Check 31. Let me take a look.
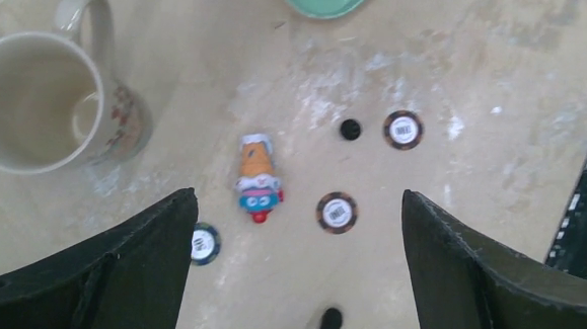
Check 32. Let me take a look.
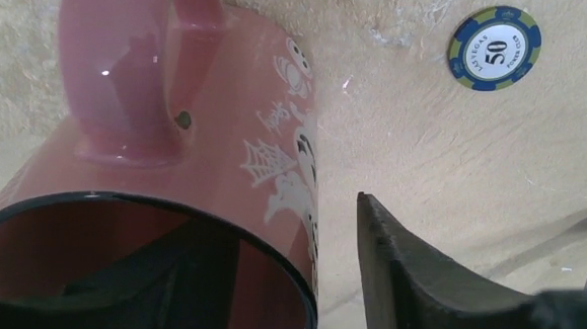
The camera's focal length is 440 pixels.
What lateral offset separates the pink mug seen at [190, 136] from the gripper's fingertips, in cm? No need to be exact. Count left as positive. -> 2
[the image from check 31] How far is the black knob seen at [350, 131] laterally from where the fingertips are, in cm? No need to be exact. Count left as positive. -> -4
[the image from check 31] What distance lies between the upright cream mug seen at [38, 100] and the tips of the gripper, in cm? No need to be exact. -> 27
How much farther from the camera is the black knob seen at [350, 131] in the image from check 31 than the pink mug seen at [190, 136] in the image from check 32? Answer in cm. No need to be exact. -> 32
